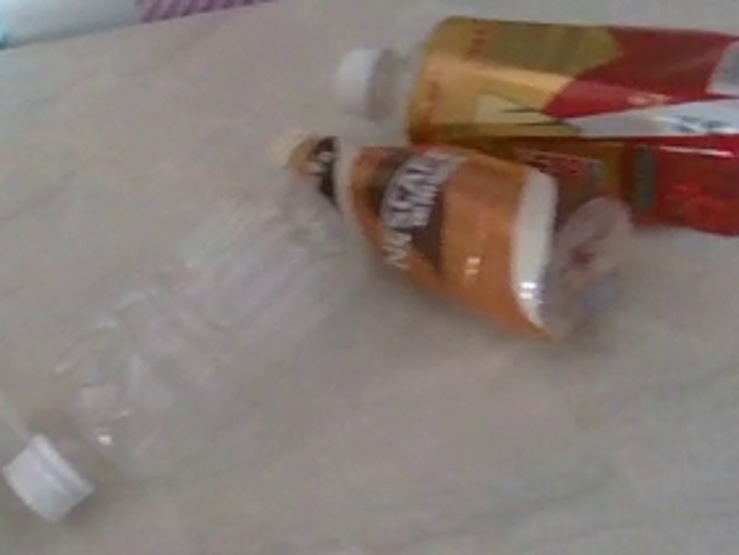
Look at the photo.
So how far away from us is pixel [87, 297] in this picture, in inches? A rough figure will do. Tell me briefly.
The distance between the lens and pixel [87, 297] is 19 in.
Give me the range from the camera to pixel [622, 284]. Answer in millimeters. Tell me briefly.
Relative to the camera, pixel [622, 284] sits at a depth of 425 mm.
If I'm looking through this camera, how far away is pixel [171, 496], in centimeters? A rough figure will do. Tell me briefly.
The camera sees pixel [171, 496] at a depth of 40 cm.
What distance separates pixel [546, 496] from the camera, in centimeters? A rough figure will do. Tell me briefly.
The distance between the lens and pixel [546, 496] is 37 cm.
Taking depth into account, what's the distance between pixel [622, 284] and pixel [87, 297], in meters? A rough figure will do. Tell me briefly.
A string stretched from pixel [622, 284] to pixel [87, 297] would measure 0.24 m.
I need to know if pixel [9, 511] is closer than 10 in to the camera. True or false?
False
